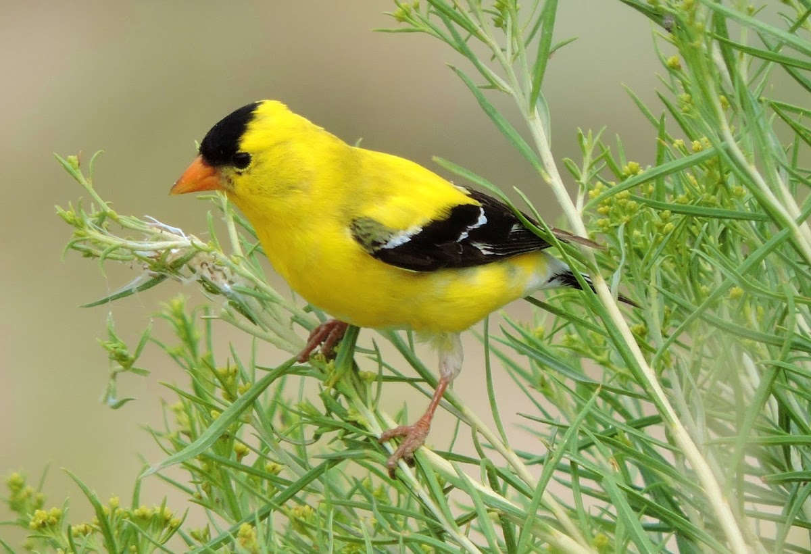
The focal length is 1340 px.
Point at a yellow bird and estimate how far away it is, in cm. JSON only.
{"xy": [372, 236], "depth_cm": 31.6}
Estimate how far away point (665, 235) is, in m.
0.226
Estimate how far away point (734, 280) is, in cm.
20.3
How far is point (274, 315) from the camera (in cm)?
24.5
